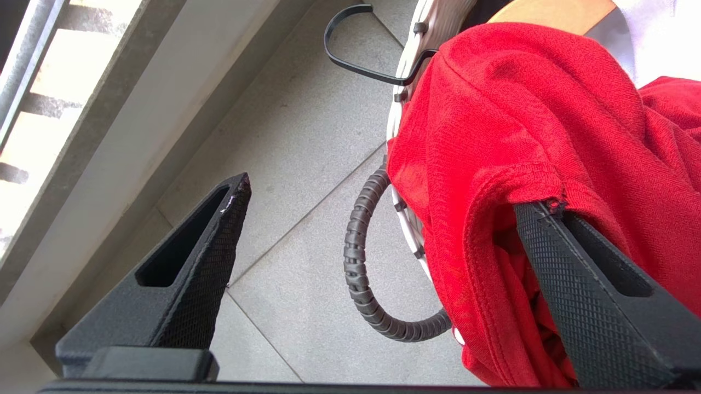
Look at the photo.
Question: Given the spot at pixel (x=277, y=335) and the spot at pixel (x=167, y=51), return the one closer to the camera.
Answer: the spot at pixel (x=167, y=51)

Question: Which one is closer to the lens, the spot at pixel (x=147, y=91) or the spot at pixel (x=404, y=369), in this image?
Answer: the spot at pixel (x=147, y=91)

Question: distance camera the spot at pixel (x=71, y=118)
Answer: 40.6 cm

